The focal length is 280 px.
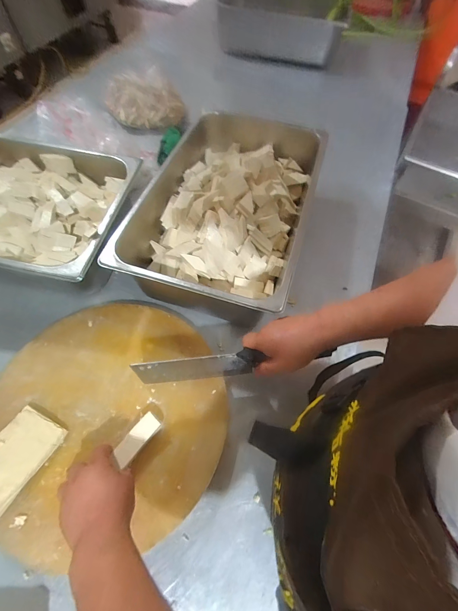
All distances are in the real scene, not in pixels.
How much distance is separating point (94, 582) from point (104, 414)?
0.791 feet

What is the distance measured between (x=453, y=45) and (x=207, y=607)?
95.30 inches

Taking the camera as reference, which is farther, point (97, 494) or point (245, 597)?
point (245, 597)

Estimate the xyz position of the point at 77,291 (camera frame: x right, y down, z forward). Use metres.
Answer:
(-0.321, -0.029, 0.604)

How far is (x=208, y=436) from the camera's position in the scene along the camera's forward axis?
44.8 cm

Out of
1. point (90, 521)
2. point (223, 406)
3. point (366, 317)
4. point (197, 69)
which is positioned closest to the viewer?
point (90, 521)

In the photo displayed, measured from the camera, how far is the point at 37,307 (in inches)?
23.47

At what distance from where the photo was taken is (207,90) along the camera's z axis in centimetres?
124.0

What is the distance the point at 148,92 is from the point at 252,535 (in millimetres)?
1131

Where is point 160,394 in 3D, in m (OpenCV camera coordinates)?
(-0.116, 0.151, 0.482)

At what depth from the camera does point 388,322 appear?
358mm

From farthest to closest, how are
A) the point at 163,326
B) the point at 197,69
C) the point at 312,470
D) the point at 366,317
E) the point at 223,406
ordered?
the point at 197,69 > the point at 163,326 > the point at 223,406 > the point at 366,317 > the point at 312,470

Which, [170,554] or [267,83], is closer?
[170,554]

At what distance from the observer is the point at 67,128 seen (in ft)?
2.588

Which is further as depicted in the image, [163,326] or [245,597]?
[163,326]

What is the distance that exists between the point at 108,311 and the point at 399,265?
152.8cm

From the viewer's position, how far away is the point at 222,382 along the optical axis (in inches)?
19.24

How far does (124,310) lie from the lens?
55.5 centimetres

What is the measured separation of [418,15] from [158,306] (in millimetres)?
2173

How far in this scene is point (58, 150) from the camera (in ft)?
2.041

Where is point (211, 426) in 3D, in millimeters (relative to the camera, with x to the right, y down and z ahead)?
(-27, 193, 455)

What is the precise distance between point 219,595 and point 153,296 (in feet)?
1.568

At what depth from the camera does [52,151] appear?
0.632 meters
